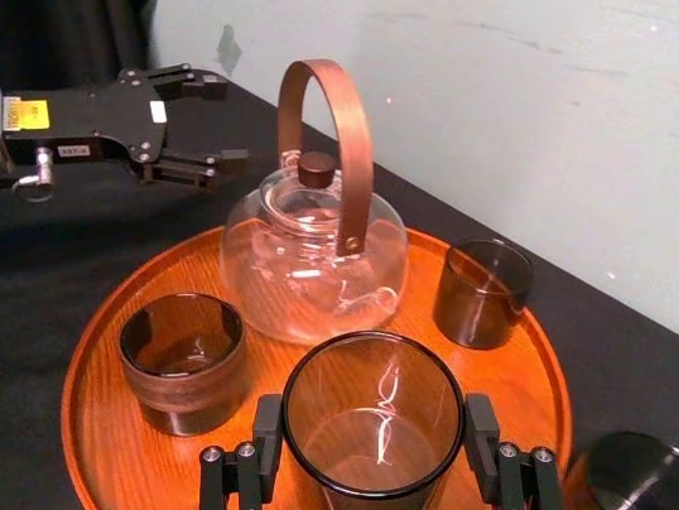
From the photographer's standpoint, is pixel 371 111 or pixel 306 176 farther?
pixel 371 111

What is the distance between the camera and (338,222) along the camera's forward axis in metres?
0.299

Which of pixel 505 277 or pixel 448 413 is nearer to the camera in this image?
pixel 448 413

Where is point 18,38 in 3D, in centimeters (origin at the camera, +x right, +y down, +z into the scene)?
(-53.2, -35.9, 84.1)

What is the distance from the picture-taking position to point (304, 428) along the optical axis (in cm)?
19.0

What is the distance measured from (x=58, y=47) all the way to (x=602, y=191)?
0.910 metres

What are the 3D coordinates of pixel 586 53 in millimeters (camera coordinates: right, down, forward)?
(195, -160, 387)

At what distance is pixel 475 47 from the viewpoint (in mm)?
459

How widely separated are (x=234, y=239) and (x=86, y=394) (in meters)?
0.136

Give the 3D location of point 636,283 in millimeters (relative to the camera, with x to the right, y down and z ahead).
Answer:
(257, 25, 419)

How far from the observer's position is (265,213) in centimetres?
34.0

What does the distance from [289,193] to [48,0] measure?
769 millimetres

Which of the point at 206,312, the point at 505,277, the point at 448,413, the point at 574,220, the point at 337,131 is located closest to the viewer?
the point at 448,413

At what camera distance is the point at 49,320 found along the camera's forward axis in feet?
1.225

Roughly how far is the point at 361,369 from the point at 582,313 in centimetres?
28.8

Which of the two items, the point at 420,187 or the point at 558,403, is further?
the point at 420,187

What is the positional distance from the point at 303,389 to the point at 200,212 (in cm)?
35.1

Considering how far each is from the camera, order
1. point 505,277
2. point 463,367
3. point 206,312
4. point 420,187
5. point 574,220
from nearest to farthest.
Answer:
point 206,312
point 463,367
point 505,277
point 574,220
point 420,187

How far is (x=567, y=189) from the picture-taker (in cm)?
43.9

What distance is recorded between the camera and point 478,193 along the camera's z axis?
0.515 metres

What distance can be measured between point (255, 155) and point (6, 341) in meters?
0.337

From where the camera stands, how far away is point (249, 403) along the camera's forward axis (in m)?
0.321

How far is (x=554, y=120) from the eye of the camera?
1.395 ft
